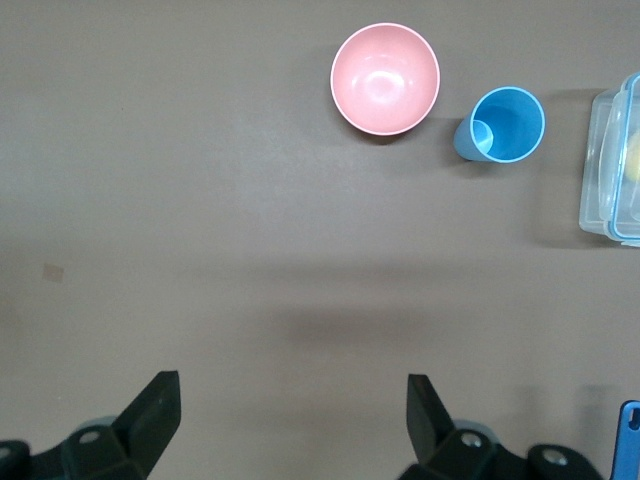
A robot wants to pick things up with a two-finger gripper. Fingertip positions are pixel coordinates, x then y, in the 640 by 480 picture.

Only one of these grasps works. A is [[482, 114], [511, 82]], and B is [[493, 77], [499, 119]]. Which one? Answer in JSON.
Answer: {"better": "B", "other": "slips"}

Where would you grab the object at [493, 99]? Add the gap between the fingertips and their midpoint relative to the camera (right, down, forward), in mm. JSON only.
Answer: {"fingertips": [[481, 94], [506, 166]], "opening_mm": 90, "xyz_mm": [204, -131, 457]}

